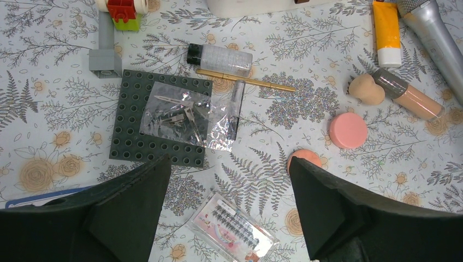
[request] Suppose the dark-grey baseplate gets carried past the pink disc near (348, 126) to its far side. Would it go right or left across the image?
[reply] right
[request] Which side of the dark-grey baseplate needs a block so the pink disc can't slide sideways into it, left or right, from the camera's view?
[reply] right
